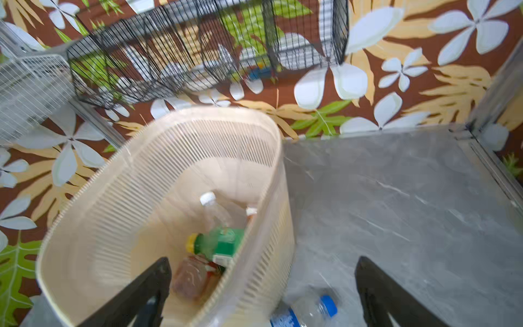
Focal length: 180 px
If a tool sits on the left side of the white cap at (x=207, y=198) in the camera's view and pushes it sideways, will the white cap at (x=207, y=198) move away from the gripper?
1: no
2: yes
1
To nudge the yellow cap at (x=192, y=243) with the gripper, which way should the gripper head, right or left, from the camera's view?
1: left
2: right
1
